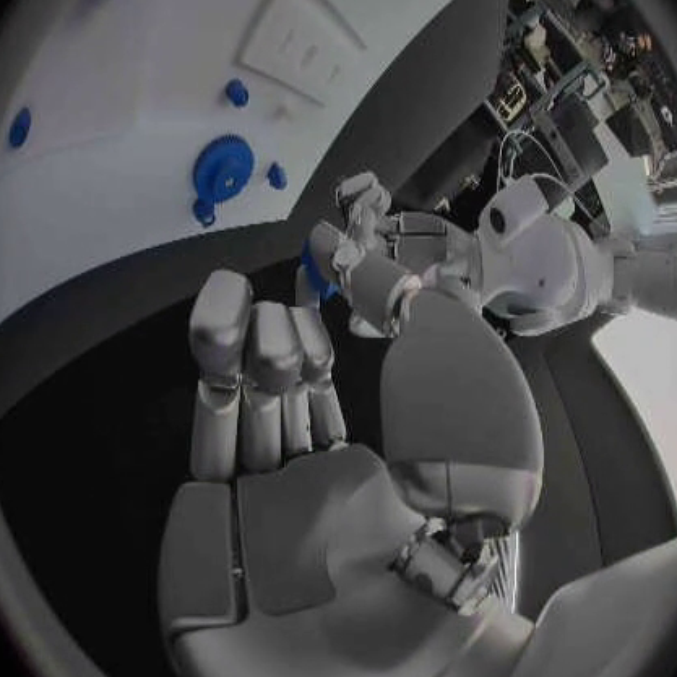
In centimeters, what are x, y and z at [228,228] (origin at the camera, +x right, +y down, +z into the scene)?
(-14.6, -11.4, 25.2)

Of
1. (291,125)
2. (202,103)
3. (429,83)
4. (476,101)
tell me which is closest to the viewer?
(202,103)

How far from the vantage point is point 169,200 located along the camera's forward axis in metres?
0.149

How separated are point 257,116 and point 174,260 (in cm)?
16.8

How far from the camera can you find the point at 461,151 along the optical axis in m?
0.984

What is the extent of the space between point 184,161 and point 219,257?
0.548 ft

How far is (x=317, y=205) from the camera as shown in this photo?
0.379 m

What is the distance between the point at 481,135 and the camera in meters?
0.887

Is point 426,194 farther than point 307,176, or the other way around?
point 426,194

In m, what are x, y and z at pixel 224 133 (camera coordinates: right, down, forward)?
(-0.100, -0.138, 0.140)

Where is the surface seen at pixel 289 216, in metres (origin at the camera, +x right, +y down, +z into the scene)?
(-0.084, -0.166, 0.345)

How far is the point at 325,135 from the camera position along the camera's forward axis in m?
0.224

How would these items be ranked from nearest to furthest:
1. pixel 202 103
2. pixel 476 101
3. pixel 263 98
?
pixel 202 103, pixel 263 98, pixel 476 101

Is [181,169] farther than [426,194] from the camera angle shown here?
No

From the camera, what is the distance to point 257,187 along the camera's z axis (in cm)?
22.6

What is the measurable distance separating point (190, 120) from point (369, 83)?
0.197 meters

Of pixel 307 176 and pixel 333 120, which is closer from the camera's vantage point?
pixel 333 120

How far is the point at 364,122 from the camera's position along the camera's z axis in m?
0.253

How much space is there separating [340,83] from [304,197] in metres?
0.174

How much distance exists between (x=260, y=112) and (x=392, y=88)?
0.639 ft

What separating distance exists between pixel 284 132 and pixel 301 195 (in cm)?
13.1

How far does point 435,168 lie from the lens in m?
1.051

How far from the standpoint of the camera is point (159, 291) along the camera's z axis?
233 millimetres
